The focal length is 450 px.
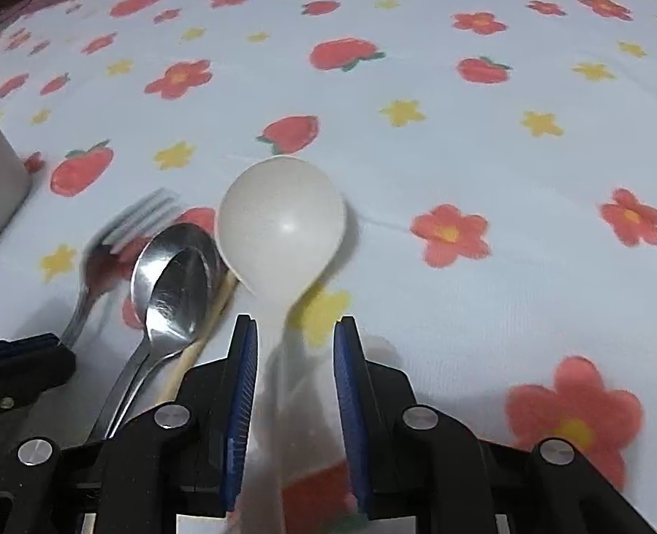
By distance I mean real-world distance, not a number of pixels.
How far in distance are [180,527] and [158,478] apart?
9.3cm

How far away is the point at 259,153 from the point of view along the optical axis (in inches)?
9.52

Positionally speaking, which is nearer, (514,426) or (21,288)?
(514,426)

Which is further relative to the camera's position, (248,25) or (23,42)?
(23,42)

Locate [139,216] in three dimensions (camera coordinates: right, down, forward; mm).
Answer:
(-101, -26, 225)

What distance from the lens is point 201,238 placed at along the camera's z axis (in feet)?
0.60

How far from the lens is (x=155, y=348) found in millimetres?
170

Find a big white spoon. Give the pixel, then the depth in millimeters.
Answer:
(283, 218), 190 millimeters

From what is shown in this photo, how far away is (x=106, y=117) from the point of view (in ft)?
0.97

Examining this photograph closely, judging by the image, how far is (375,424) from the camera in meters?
0.08

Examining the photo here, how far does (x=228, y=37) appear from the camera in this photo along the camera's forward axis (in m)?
0.34

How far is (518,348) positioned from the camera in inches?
6.22

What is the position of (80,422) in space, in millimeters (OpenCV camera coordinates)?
(-100, 67, 158)

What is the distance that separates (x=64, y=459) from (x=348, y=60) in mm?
293

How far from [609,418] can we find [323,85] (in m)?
0.25

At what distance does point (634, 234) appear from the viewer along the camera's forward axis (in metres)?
0.18

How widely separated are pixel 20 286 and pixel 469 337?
8.92 inches

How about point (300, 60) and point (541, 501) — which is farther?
point (300, 60)
